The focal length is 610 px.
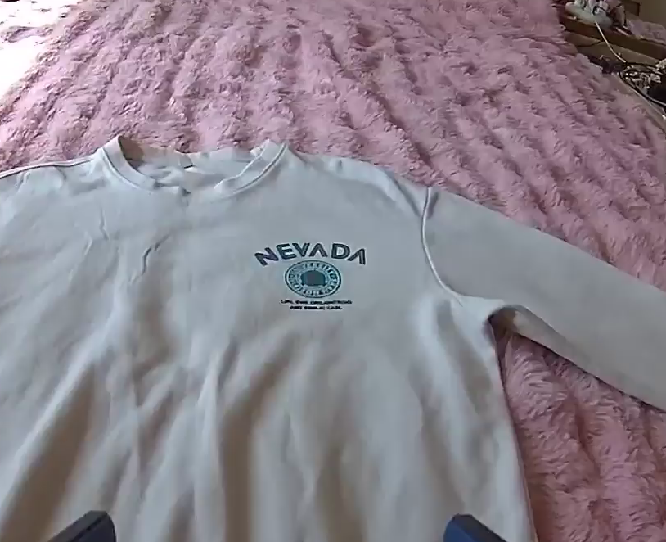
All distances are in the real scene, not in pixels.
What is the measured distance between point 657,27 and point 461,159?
134.5cm

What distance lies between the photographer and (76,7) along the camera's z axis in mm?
1122

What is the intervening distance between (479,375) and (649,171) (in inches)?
21.45

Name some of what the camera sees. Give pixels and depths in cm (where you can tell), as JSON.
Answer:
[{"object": "pink bed", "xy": [371, 72]}, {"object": "pale grey sweatshirt", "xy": [200, 350], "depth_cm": 43.7}]

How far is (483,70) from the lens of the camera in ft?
3.322

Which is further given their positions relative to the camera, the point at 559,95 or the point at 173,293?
the point at 559,95

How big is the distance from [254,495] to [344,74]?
68.5 centimetres

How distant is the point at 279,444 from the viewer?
384 mm

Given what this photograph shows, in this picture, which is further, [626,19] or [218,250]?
[626,19]

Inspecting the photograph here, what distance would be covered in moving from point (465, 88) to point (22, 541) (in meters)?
0.854

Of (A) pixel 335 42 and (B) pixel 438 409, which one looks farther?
(A) pixel 335 42

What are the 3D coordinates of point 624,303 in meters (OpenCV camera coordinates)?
(0.278, 0.022, 0.537)

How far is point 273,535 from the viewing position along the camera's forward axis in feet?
1.095

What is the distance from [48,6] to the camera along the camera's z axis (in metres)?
1.132

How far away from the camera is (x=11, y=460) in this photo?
0.344m

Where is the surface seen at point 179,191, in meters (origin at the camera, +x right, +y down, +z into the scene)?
(-0.150, -0.081, 0.592)

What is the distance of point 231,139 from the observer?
2.257ft

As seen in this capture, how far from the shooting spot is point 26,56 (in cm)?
89.5
